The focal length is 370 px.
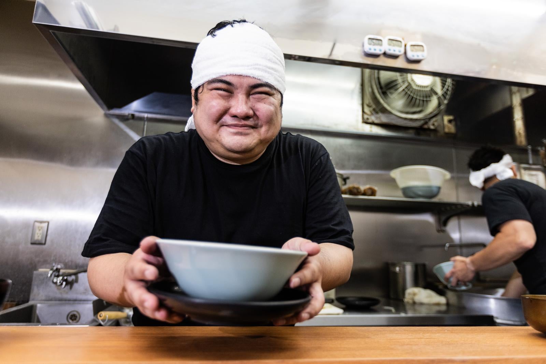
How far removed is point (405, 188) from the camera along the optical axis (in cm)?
256

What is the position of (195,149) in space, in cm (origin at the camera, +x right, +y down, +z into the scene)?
(-24, -10, 117)

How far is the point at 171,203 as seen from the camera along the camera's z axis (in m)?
1.09

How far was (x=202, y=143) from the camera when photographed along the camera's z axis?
1.17 m

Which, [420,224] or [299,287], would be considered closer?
[299,287]

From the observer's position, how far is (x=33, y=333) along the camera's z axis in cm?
67

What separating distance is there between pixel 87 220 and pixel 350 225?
6.08 feet

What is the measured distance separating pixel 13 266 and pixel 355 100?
8.21ft

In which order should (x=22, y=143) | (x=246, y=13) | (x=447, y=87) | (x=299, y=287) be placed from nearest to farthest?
(x=299, y=287), (x=246, y=13), (x=22, y=143), (x=447, y=87)

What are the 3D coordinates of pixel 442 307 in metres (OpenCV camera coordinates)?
(1.02, 0.75, 2.24)

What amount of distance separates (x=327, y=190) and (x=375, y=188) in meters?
1.43

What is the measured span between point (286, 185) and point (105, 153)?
1.68 metres

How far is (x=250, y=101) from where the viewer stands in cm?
101

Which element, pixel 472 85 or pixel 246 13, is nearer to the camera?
pixel 246 13

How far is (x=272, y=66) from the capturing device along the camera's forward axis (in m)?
1.01

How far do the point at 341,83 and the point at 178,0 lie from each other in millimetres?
1653

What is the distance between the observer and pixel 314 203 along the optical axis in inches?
45.3

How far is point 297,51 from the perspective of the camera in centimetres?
148

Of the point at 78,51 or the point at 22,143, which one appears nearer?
the point at 78,51

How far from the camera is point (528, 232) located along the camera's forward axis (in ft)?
6.20

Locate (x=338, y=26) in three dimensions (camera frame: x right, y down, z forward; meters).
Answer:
(0.27, -0.64, 1.53)

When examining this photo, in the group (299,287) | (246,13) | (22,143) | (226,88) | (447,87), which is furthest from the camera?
(447,87)

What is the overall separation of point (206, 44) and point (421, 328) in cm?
89
